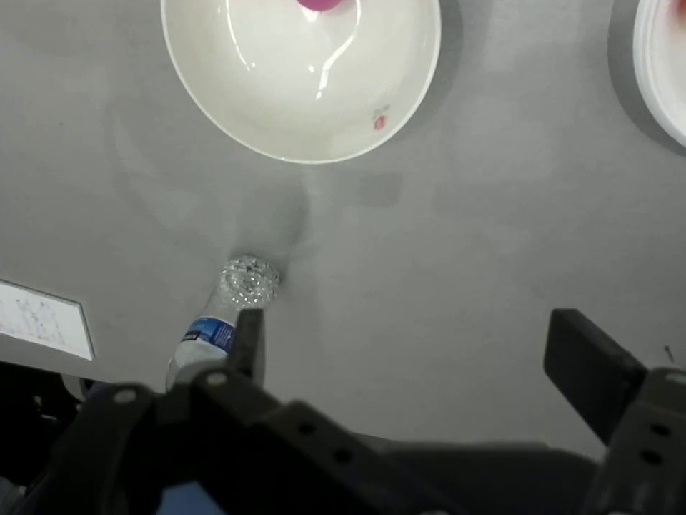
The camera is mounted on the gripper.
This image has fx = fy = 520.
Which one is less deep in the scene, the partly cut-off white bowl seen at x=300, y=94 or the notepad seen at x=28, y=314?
partly cut-off white bowl
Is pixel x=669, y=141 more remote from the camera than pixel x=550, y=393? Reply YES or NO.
NO
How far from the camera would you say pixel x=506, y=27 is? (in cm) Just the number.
36.4
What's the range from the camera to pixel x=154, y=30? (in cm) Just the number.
41.3
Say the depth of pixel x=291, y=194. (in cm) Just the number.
49.4
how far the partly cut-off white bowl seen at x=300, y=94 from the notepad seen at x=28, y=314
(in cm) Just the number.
59.4
